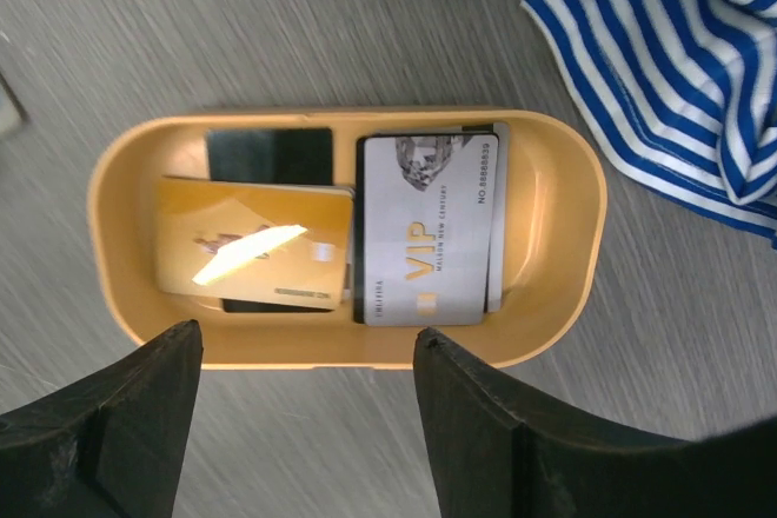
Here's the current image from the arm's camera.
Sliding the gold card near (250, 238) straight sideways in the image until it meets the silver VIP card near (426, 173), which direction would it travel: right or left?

right

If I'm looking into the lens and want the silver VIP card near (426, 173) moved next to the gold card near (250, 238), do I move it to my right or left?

right

